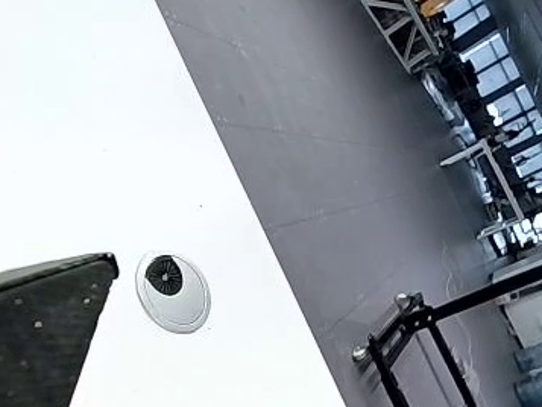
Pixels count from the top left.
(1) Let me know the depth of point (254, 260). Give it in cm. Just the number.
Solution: 40.7
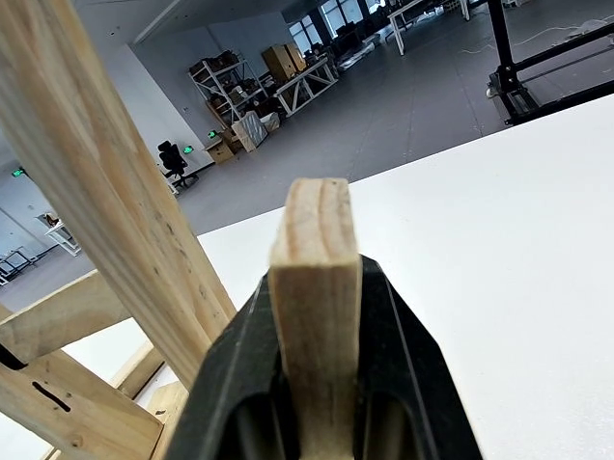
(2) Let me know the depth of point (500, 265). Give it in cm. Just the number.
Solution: 19.1
